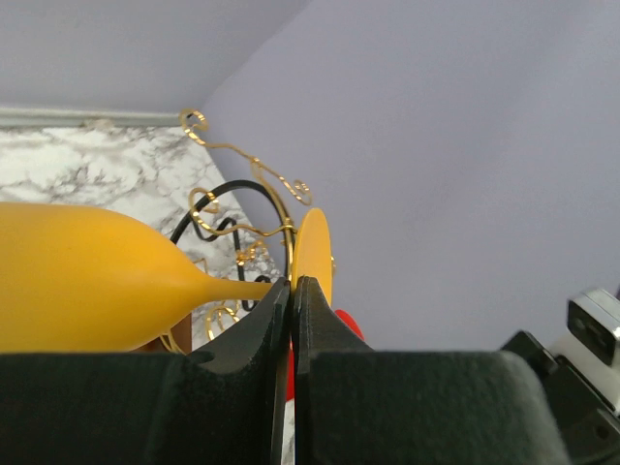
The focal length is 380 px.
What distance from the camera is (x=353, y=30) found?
0.728 m

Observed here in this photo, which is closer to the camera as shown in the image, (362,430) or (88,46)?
(362,430)

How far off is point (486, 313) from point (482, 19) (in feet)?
1.764

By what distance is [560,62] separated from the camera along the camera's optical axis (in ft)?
1.974

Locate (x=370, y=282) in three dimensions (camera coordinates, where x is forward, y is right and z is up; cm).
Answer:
(84.4, 12.6, -9.9)

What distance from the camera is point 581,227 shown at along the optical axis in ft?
2.131

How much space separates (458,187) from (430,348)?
35.5 cm

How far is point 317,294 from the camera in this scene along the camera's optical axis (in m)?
0.121

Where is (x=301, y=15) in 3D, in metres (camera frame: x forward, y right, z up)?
(0.761, -0.024, 0.448)

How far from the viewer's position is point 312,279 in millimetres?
142

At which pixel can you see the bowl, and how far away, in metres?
(87, 281), 0.119 metres

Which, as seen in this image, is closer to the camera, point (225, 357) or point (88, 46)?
point (225, 357)

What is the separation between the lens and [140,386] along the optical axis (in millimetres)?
32

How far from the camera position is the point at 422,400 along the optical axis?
0.104 feet

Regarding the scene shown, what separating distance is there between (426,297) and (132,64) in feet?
2.327

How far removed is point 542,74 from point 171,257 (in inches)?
27.36

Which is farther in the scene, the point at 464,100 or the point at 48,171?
the point at 464,100

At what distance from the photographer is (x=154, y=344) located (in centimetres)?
54.3
